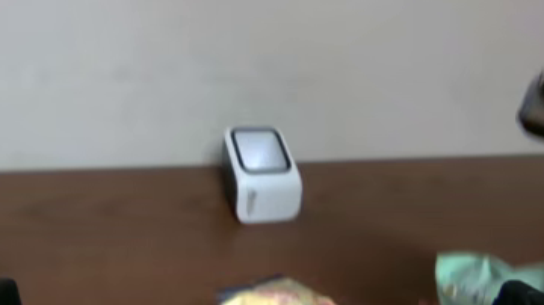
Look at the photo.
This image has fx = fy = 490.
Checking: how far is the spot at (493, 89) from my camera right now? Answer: 87.5 centimeters
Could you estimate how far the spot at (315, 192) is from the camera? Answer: 73.3 centimeters
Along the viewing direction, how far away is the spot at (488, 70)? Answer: 85.3 centimeters
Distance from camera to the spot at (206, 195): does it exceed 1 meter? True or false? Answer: false
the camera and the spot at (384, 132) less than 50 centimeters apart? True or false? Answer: false
